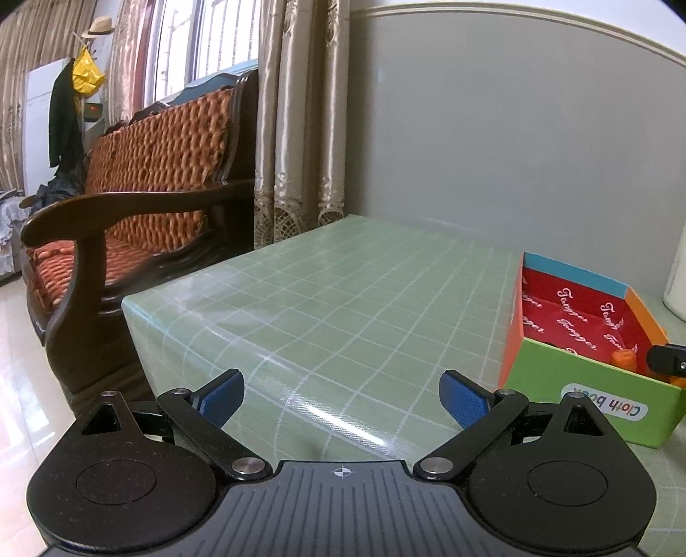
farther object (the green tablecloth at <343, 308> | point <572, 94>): point <572, 94>
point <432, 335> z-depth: 285 mm
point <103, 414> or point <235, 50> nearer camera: point <103, 414>
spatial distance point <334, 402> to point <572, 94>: 692 mm
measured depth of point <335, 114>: 636 mm
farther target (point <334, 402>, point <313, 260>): point <313, 260>
